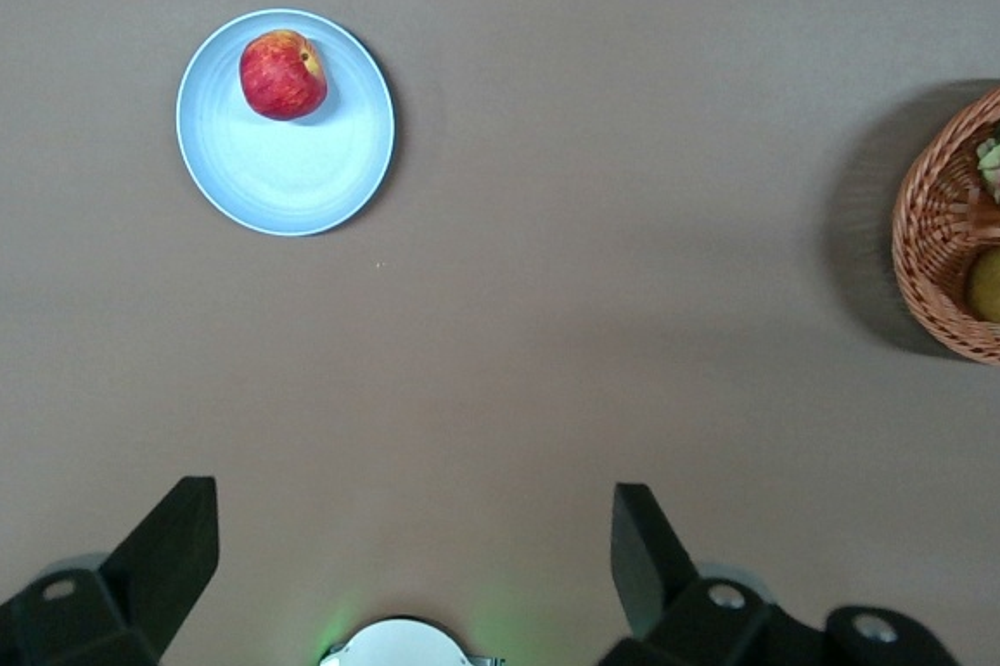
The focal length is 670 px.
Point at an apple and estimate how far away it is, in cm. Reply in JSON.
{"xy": [284, 75], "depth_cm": 51.1}
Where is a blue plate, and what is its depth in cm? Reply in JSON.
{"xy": [291, 173], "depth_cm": 62.4}
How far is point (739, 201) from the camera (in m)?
0.611
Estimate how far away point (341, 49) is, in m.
0.592
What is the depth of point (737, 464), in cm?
66.4
